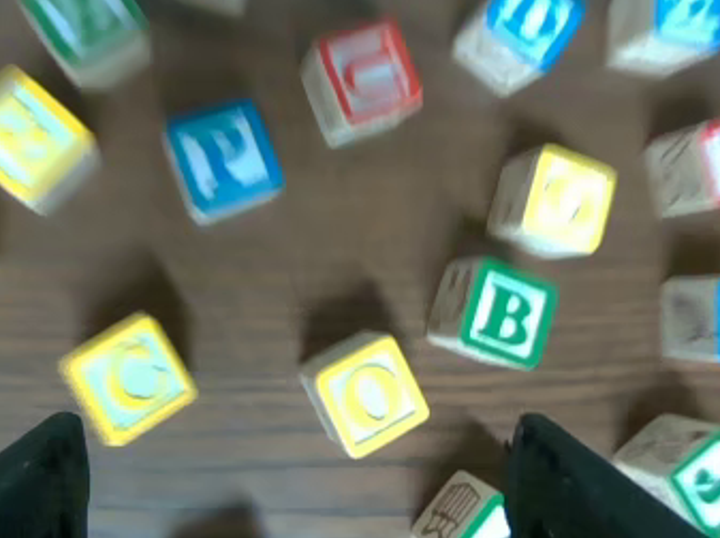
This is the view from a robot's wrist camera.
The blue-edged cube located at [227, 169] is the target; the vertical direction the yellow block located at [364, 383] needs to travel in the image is up.
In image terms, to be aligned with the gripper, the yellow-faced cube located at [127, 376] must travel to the right.
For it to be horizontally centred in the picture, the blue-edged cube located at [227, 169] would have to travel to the right.
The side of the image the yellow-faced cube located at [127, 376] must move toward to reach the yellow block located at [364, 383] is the right.
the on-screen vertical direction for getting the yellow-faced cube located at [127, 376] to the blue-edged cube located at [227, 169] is up
